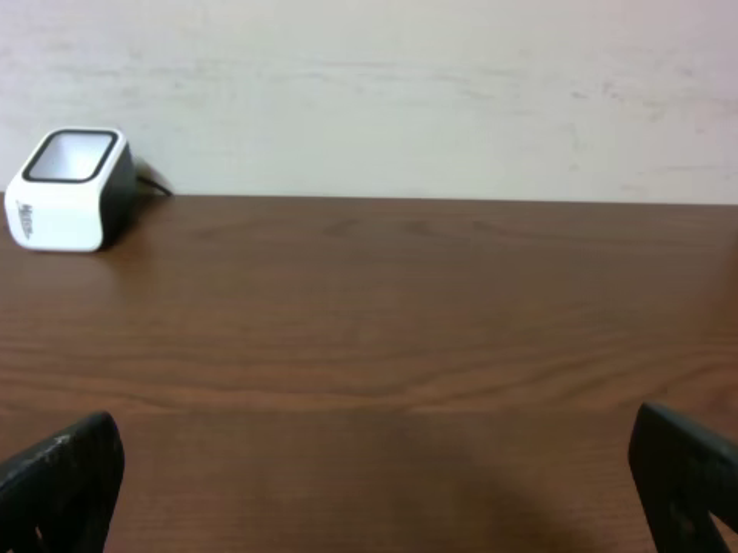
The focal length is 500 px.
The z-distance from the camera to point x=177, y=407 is 31 cm.
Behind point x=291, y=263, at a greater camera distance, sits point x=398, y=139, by 11 cm.
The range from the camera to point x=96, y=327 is 37 cm.
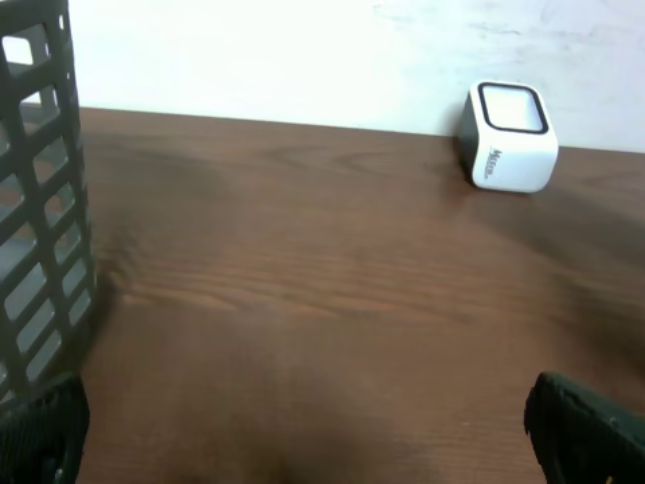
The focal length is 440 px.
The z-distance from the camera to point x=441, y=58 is 54 cm.
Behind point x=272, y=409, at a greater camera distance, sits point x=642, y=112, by 34 cm.
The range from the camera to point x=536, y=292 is 37 cm.
